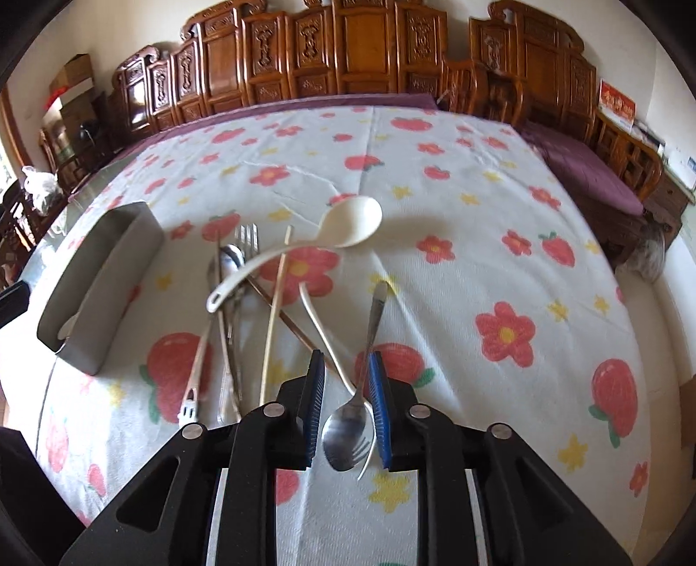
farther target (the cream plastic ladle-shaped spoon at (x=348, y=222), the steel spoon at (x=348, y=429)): cream plastic ladle-shaped spoon
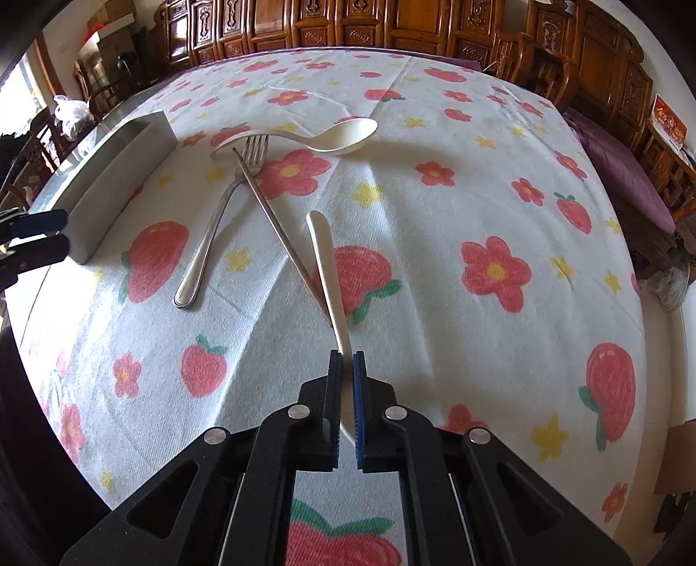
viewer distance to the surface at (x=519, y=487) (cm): 4
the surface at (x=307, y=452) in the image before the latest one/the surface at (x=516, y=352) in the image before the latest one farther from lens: surface at (x=516, y=352) in the image before the latest one
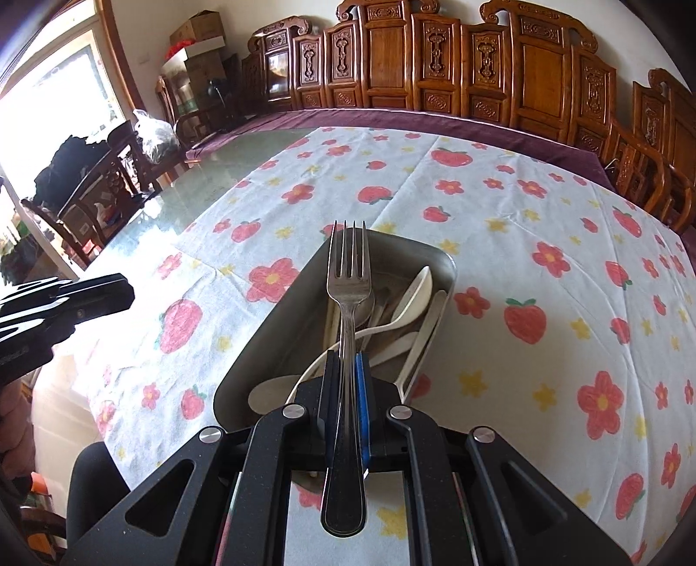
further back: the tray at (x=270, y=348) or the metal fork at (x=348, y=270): tray
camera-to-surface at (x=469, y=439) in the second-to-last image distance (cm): 6
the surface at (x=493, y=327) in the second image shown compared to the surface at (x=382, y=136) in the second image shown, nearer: surface at (x=493, y=327) in the second image shown
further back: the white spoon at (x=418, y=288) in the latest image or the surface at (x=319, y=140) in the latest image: surface at (x=319, y=140) in the latest image
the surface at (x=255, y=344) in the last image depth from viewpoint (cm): 20
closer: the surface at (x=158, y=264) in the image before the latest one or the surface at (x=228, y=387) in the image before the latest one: surface at (x=228, y=387) in the image before the latest one
